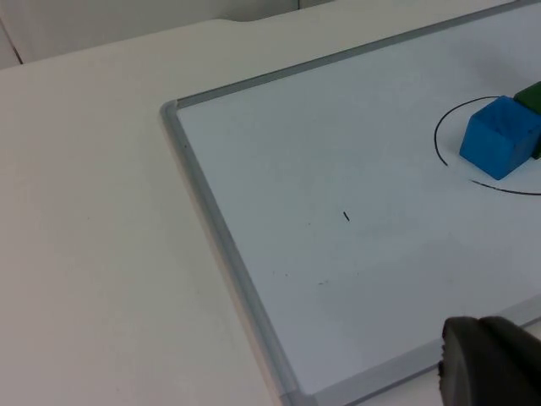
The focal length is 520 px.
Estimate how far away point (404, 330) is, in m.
0.41
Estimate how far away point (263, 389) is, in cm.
38.9
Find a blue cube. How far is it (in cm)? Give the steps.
Position in the image: (500, 138)
Opposite edges: (481, 169), (520, 104)
Size in pixels = sqrt((520 - 481)**2 + (169 - 104)**2) = 76 px
Real size ~ 7.0 cm
Distance = focal length * real size / size in pixels = 520 * 7.0 / 76 = 47.9 cm
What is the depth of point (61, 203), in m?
0.52
